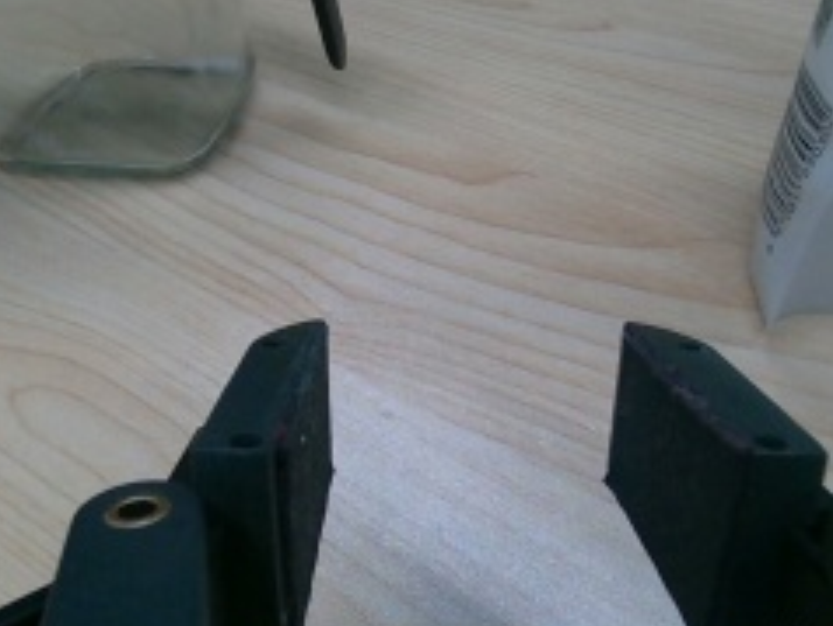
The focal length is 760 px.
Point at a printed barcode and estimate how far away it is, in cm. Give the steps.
Location: (806, 127)
Opposite edges: (772, 231), (818, 91)
Size in pixels = √((818 - 772)² + (231 - 91)²) = 147 px
True size ≈ 3.0 cm
Distance = focal length · true size / size in pixels = 760 · 3.0 / 147 = 15.5 cm
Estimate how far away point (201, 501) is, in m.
0.070
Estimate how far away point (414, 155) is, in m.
0.219
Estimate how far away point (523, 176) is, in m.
0.211
